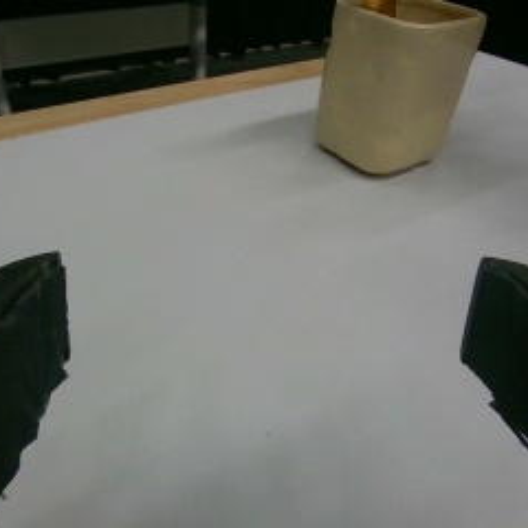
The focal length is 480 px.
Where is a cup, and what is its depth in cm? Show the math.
Position in the image: (394, 93)
Opposite edges: (321, 71), (457, 97)
Size in pixels = √((457 − 321)² + (97 − 71)²) = 138 px
Physical size ≈ 10.0 cm
Depth = focal length × physical size / size in pixels = 480 × 10.0 / 138 = 34.8 cm
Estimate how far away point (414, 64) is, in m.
0.307
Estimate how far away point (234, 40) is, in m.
2.464
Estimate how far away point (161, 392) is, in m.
0.215
